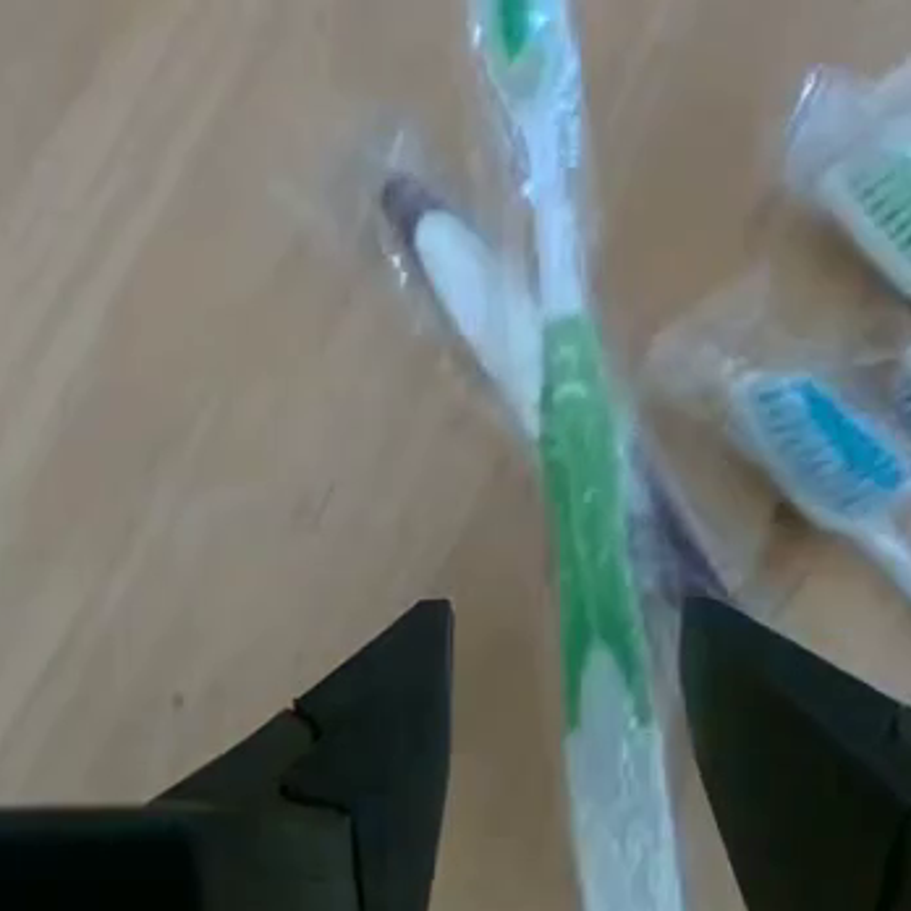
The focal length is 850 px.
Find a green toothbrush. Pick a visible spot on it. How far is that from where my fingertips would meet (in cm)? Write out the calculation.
Where the fingertips would meet: at (562, 628), depth ≈ 11.0 cm
Green toothbrush: at (509, 43), depth ≈ 15.4 cm
Forward = object depth - fingertip depth = 15.4 - 11.0 = 4.4 cm
Right of the fingertips ≈ -0.5 cm
Down from the fingertips ≈ -9.9 cm
Straight-line distance = √(forward² + right² + down²) = √(4.4² + (-0.5)² + (-9.9)²) = 10.8 cm
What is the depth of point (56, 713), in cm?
12.8
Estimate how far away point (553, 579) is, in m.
0.138
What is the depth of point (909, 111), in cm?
16.1
